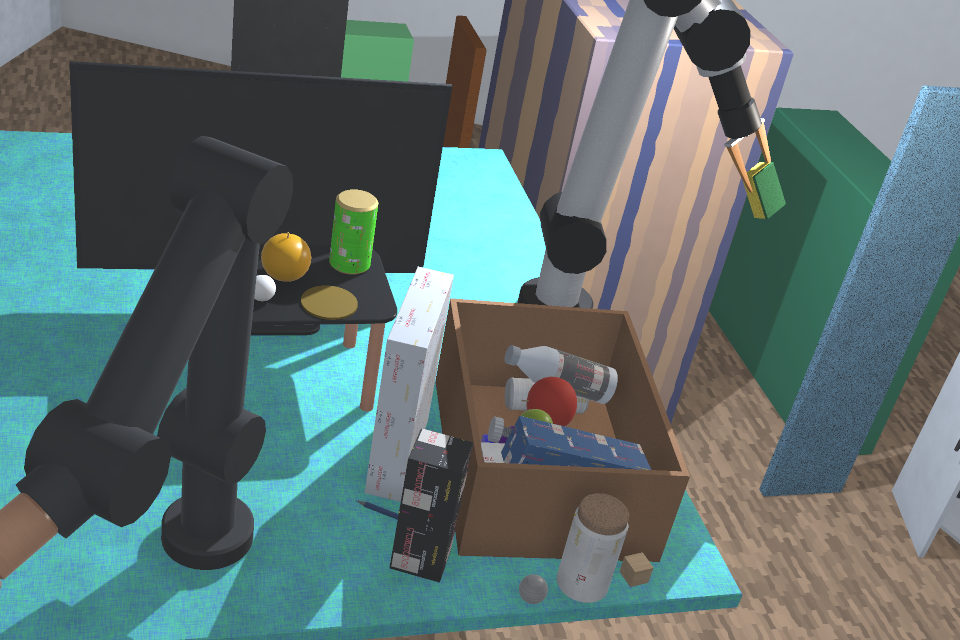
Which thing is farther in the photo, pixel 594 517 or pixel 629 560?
pixel 629 560

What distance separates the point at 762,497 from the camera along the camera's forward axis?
3.313 metres

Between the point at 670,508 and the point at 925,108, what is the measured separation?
144.6 cm

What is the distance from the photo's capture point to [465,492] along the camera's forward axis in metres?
1.632

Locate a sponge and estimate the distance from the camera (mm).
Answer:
(764,190), 2069 mm

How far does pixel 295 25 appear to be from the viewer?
3.674 meters

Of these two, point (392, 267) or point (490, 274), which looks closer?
point (392, 267)

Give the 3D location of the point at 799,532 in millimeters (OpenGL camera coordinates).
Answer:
(882, -587, -3216)

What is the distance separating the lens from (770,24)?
15.031ft

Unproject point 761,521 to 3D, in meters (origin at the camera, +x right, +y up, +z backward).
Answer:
(0.780, -0.558, -3.228)

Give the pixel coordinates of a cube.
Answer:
(636, 569)

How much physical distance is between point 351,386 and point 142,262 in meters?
0.411

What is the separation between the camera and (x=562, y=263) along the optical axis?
6.836ft

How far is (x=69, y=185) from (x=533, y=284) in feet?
3.075

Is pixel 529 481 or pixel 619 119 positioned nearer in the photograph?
pixel 529 481

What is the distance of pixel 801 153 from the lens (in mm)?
3517

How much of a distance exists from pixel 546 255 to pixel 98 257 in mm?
780

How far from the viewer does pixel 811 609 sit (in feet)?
9.783

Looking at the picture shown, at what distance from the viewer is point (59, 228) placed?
217.0 centimetres
